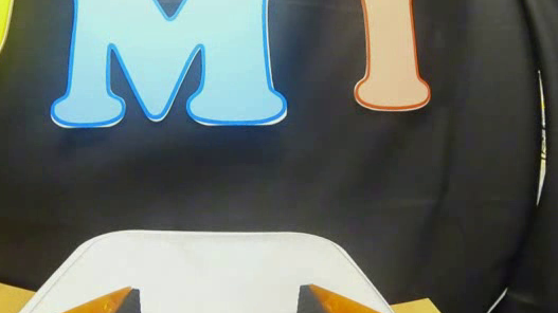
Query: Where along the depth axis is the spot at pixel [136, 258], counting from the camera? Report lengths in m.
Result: 0.213m.
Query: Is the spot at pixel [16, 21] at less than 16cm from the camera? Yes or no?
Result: No.
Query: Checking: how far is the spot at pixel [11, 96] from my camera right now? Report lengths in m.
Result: 0.398m.
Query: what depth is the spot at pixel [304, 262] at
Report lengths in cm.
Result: 23.3cm.
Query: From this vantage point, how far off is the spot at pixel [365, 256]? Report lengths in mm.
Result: 583mm.
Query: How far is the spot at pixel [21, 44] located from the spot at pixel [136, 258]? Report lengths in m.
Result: 0.450m.
